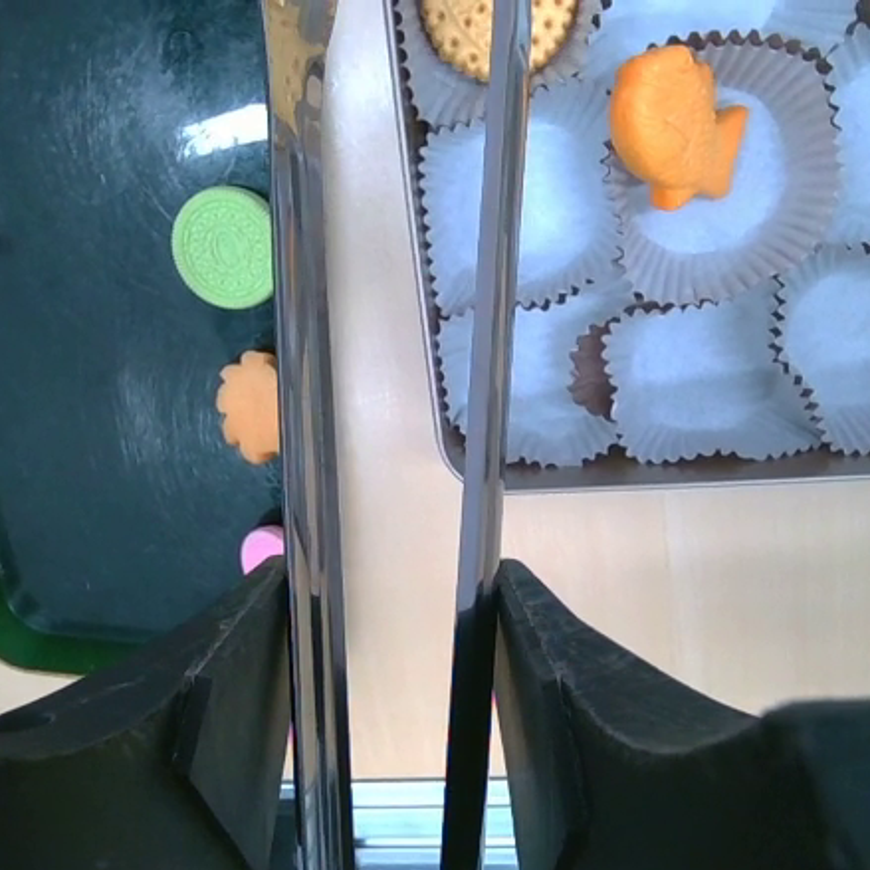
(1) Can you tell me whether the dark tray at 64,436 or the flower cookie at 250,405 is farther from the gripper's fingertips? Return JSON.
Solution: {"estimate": "dark tray"}
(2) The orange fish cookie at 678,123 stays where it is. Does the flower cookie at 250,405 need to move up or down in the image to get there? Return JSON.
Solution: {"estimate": "up"}
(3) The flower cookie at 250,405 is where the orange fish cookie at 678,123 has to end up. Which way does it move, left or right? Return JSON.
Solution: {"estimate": "left"}
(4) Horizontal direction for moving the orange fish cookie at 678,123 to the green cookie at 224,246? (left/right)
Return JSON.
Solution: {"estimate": "left"}
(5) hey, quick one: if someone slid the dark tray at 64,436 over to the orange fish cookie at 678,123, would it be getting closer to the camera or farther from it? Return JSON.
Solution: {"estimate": "closer"}
